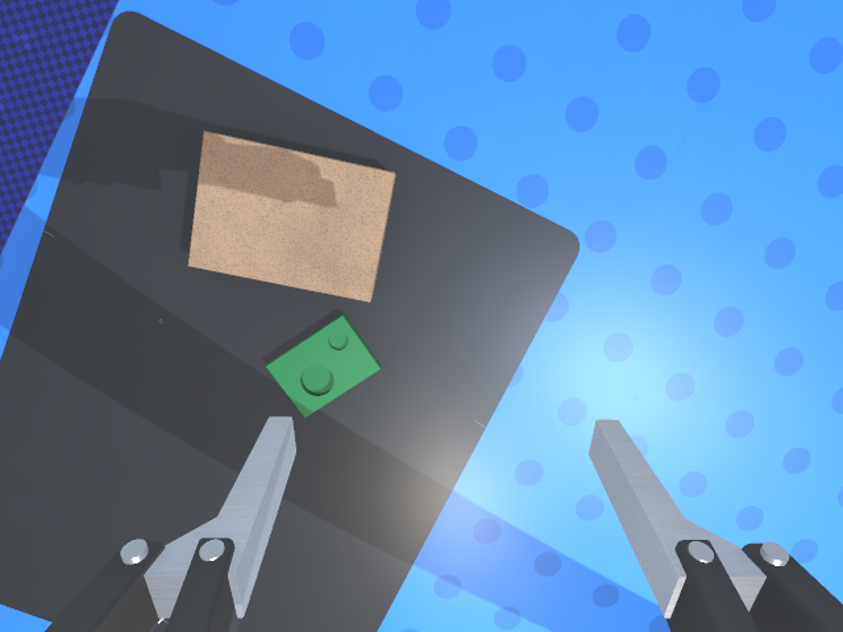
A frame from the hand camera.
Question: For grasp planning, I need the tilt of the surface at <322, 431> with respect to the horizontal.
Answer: 0°

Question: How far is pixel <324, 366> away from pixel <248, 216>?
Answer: 12 cm

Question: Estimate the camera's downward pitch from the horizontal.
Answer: 79°

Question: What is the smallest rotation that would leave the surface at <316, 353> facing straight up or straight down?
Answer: 0°

